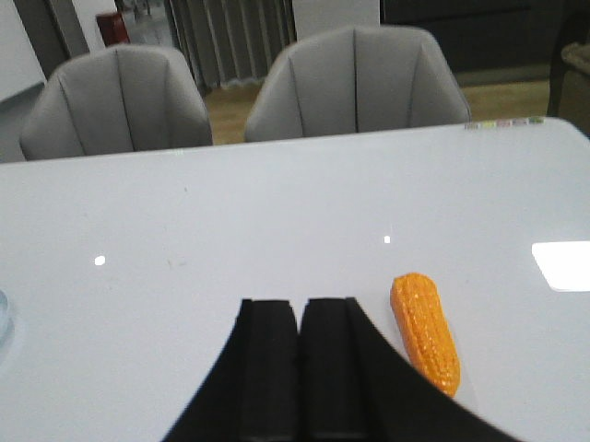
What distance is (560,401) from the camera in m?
0.371

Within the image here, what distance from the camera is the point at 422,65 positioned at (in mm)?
946

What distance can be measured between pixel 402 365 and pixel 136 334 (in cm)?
46.4

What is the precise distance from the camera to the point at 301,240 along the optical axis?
60.6cm

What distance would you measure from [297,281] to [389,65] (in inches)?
24.96

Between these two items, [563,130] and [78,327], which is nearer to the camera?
[78,327]

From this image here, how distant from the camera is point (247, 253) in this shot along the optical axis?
59.7 centimetres

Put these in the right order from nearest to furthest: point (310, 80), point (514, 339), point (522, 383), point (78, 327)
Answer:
point (522, 383), point (514, 339), point (78, 327), point (310, 80)

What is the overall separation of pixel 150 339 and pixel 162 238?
0.196 m

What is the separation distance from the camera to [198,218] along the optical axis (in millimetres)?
691

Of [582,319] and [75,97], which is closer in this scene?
[582,319]

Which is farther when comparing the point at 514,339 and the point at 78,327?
the point at 78,327

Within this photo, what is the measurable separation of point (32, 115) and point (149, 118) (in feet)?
0.923

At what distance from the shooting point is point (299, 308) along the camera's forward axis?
501 mm

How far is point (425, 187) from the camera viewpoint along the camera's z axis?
2.219 feet

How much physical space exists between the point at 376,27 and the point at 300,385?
1.045 meters

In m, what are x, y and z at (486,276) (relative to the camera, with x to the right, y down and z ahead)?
(0.213, 0.073, 0.502)

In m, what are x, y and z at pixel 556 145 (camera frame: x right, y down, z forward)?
(0.424, -0.105, 0.734)

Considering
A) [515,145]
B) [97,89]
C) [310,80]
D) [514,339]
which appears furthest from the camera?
[97,89]

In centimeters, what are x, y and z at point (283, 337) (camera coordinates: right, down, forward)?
(-0.2, 2.9, 10.3)

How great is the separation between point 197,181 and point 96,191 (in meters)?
0.186

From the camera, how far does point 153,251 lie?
0.631 metres

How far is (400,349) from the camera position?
434 millimetres
